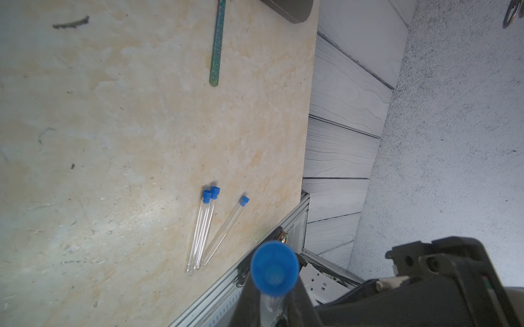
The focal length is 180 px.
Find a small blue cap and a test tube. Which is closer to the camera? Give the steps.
Small blue cap: at (266, 270), depth: about 6.5 cm
Test tube: at (228, 224), depth: about 41.1 cm
Compare the depths: 6.5 < 41.1
Answer: small blue cap
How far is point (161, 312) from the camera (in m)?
0.33
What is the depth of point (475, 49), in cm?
39.8
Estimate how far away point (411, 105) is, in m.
0.49
